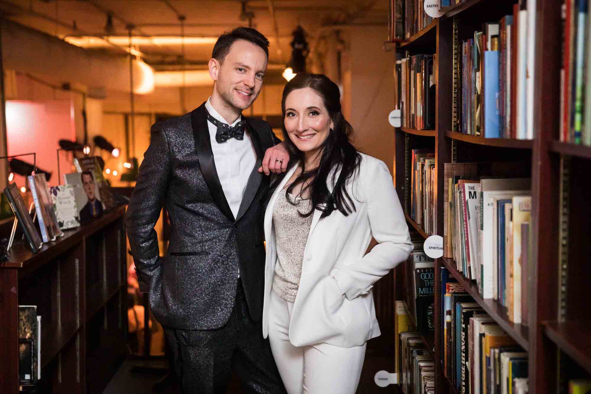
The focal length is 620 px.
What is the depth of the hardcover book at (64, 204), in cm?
326.4
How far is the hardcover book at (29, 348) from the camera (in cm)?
252.0
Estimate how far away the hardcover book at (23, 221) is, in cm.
261.3
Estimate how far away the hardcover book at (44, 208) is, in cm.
289.8
